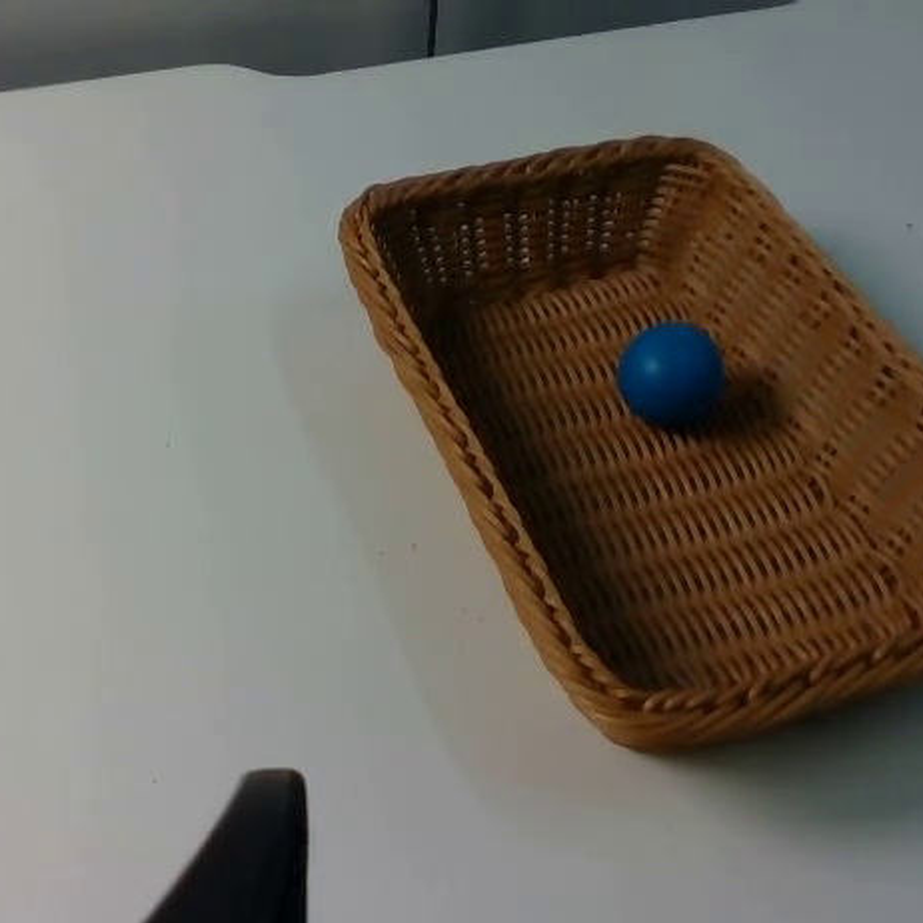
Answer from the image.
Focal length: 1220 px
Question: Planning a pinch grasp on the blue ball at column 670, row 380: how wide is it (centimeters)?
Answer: 4.2

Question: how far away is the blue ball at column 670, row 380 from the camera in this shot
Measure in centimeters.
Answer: 51.2

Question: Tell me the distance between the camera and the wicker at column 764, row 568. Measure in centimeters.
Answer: 48.9

